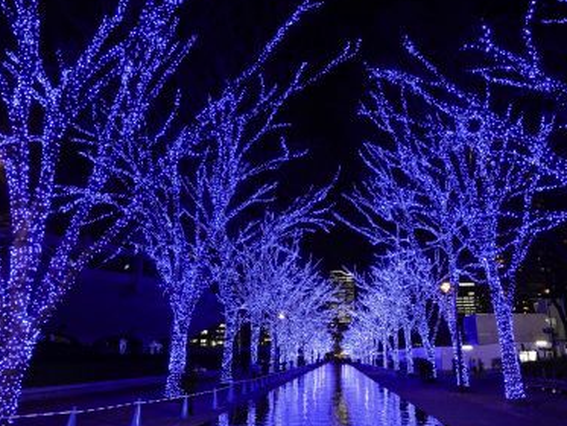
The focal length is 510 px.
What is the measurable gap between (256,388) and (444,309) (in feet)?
39.9

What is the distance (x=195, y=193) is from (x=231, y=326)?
9.33 metres

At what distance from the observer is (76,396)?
85.2 feet

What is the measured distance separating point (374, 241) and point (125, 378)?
19014 millimetres

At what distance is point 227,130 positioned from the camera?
20.6 m

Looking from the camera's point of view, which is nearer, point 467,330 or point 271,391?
point 271,391

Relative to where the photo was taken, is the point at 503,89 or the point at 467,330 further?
the point at 467,330

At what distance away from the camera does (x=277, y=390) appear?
31.5m

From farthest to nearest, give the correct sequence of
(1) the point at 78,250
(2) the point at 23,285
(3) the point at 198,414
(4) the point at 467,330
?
1. (4) the point at 467,330
2. (1) the point at 78,250
3. (3) the point at 198,414
4. (2) the point at 23,285

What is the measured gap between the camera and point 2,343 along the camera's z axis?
12.6 m

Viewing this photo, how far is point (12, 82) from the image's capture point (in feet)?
68.1

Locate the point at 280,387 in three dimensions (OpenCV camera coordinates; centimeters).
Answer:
(-15, 1196, 3445)

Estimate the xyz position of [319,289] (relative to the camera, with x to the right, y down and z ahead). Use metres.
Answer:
(4.95, 10.20, 66.48)

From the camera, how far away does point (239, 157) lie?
21.4m

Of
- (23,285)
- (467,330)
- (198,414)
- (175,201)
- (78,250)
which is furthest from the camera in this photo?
(467,330)

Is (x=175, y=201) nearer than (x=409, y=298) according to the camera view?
Yes

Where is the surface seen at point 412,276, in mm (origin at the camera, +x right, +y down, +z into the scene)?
(8740, 4259, 33263)

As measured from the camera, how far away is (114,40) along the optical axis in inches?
678

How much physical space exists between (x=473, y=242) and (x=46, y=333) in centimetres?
3157

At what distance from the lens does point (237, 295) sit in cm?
3614

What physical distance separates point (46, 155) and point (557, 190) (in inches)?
980

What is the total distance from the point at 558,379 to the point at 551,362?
3.39 meters

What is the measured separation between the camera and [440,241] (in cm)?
2608
